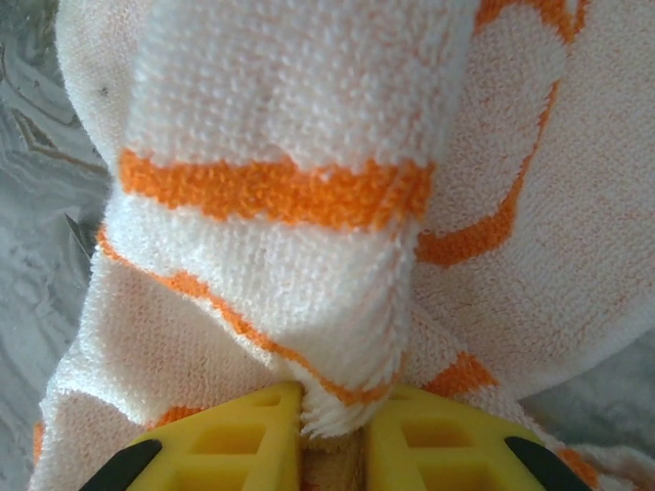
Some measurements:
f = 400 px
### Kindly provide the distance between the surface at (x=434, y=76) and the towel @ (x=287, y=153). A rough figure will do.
Looks like 26mm.

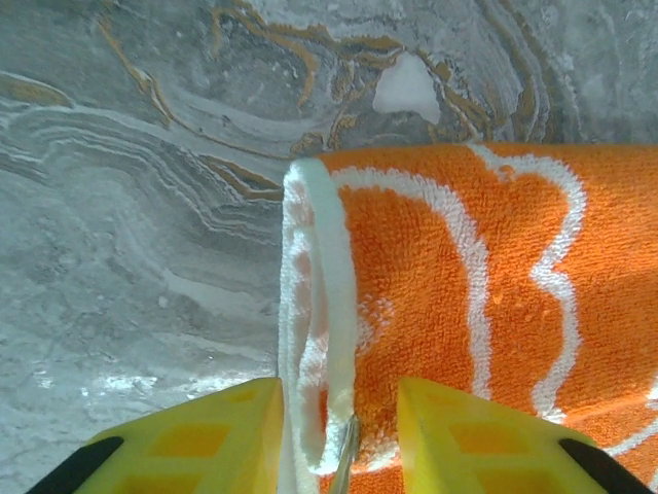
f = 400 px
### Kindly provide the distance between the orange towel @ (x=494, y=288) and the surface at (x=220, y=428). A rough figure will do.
Looks like 73mm.

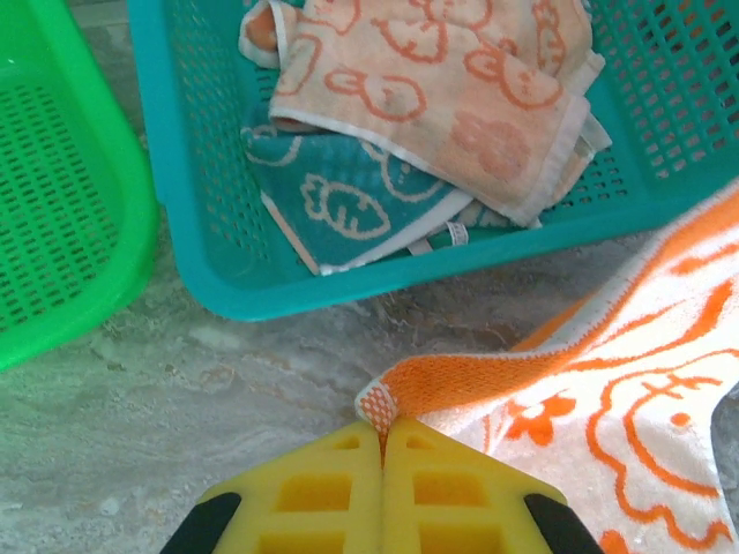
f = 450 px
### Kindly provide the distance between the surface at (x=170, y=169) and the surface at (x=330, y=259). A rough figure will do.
Looks like 121mm.

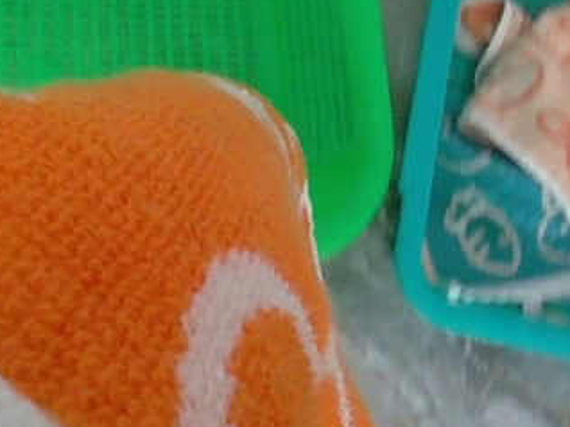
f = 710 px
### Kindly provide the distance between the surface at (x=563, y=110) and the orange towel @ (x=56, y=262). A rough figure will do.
Looks like 444mm.

